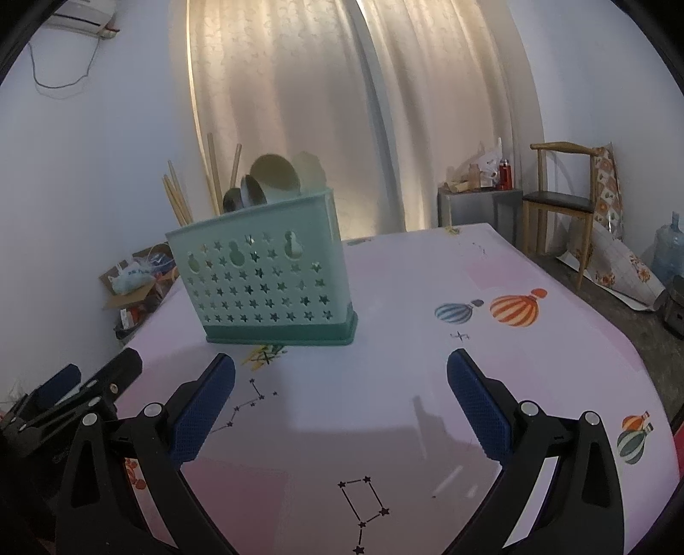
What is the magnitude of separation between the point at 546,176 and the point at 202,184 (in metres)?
2.095

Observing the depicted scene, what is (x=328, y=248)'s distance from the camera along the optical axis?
0.709 ft

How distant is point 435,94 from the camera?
4.121ft

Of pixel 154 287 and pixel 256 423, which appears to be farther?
pixel 154 287

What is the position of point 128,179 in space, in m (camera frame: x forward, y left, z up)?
(1.113, 1.270, 0.619)

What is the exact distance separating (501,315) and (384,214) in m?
1.484

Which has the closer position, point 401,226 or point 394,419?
point 394,419

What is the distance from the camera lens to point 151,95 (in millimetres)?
912

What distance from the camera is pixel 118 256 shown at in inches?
49.05

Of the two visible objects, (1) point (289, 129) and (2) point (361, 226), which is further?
(2) point (361, 226)

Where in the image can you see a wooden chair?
(564, 201)

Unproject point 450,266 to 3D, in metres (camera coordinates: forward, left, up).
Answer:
(0.365, -0.164, 0.023)

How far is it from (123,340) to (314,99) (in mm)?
1713

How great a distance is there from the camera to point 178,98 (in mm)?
1021

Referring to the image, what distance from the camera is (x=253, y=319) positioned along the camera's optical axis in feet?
0.866

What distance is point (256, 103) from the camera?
51.19 inches

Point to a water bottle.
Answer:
[671,252]

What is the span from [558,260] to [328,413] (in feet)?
5.910

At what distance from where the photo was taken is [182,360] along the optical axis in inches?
10.46
